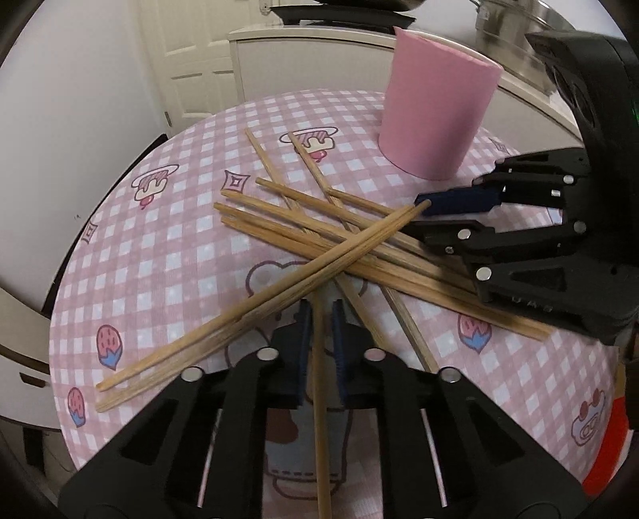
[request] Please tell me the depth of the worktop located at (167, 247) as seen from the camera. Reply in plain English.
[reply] About 145 mm.
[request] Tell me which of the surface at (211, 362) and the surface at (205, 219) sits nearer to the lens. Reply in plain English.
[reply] The surface at (211, 362) is nearer the lens.
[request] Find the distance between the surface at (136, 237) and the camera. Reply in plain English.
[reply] Its depth is about 149 mm.
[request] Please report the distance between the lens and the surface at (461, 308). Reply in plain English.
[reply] I'd estimate 122 mm.
